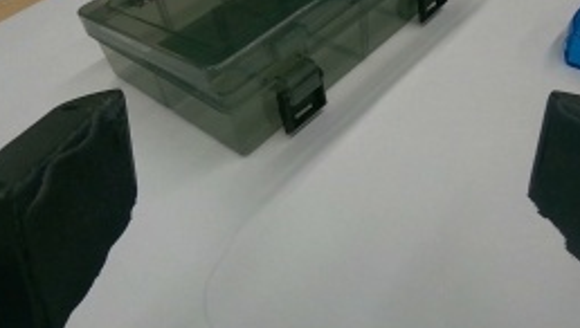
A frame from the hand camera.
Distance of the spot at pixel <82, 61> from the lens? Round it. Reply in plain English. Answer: 13 in.
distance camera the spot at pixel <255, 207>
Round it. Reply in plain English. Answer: The camera is 9 in from the spot at pixel <255, 207>.
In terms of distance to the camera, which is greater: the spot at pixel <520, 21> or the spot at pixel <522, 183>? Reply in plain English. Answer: Farther: the spot at pixel <520, 21>
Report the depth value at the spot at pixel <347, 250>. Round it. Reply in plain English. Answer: Around 8 in.
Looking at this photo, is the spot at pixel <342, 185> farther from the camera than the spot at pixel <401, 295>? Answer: Yep.
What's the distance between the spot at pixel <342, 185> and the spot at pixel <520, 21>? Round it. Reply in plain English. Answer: 6 in
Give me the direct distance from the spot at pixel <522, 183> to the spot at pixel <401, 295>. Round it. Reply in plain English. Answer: About 3 in, straight-line.
